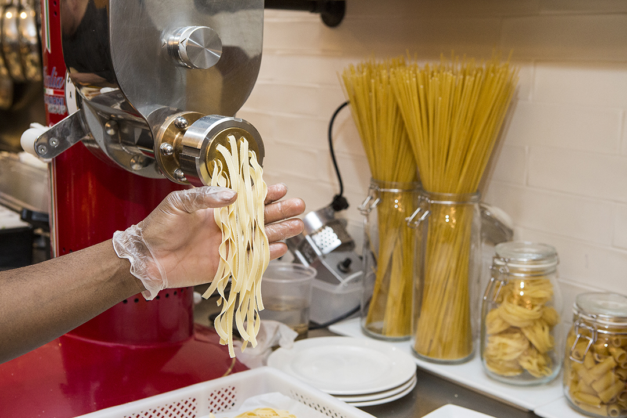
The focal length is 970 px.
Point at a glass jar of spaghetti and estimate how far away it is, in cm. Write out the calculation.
Location: (447, 277)
Opposite edges: (443, 363), (451, 194)
Size in pixels = √((451 − 443)² + (363 − 194)²) = 169 px
Actual size ≈ 25.4 cm
Depth = focal length × actual size / size in pixels = 970 × 25.4 / 169 = 145.8 cm
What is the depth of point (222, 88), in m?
1.25
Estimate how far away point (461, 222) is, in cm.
144.0
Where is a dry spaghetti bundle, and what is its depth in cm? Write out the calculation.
Location: (456, 171)
Opposite edges: (443, 359), (456, 61)
Size in pixels = √((456 − 443)² + (359 − 61)²) = 298 px
Actual size ≈ 44.3 cm
Depth = focal length × actual size / size in pixels = 970 × 44.3 / 298 = 144.2 cm
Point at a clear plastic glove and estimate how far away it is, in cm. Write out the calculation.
Location: (195, 236)
Opposite edges: (120, 257), (303, 202)
Size in pixels = √((303 − 120)² + (257 − 202)²) = 191 px
Actual size ≈ 23.5 cm
Depth = focal length × actual size / size in pixels = 970 × 23.5 / 191 = 119.3 cm
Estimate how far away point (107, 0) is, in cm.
114.0
